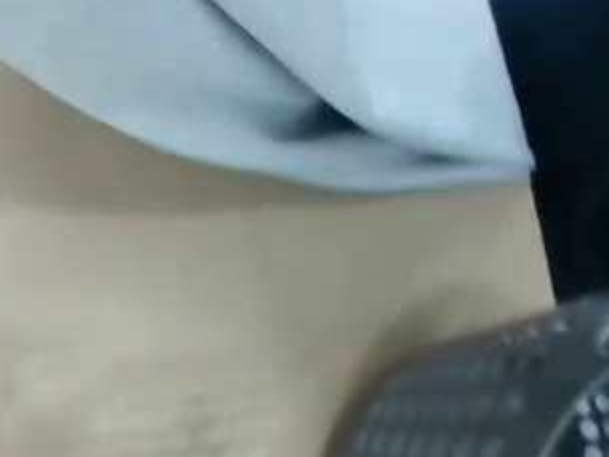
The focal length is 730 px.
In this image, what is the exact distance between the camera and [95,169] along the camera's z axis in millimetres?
396

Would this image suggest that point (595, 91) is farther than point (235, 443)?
Yes

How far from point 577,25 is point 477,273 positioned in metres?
0.221

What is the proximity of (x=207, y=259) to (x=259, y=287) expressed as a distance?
0.036 metres

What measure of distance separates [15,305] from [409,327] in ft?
0.813

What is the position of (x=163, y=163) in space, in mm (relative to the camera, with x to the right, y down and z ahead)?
(-81, -38, 414)

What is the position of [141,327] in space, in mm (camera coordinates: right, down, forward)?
(-91, 54, 394)

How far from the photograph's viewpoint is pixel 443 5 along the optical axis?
1.713 ft

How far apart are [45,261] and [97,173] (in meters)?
0.058

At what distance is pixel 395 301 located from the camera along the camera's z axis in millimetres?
468

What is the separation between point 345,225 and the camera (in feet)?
1.510

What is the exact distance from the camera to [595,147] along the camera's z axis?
52.6 centimetres

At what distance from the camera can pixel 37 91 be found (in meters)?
0.388

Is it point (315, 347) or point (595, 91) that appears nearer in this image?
point (315, 347)

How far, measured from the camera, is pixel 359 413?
1.390ft

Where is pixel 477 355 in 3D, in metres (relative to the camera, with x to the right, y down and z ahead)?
(0.087, 0.063, 0.353)

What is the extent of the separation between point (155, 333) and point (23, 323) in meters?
0.074

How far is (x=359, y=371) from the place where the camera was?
17.66 inches

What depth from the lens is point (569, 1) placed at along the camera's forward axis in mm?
553

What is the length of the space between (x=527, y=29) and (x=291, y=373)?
0.366 m

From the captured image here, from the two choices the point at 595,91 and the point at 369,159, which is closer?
the point at 369,159
